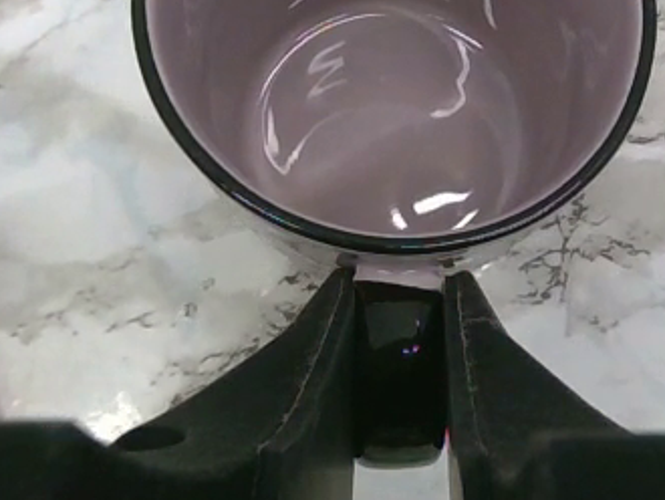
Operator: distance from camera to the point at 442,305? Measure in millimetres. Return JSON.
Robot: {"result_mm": 123}
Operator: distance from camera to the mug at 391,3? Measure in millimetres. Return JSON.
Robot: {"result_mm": 178}
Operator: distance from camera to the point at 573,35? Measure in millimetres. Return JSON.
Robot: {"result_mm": 149}
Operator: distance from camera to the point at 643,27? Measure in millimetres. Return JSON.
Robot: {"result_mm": 127}
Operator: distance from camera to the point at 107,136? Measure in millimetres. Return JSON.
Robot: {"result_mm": 223}
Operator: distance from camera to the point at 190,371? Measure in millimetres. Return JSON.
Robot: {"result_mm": 213}
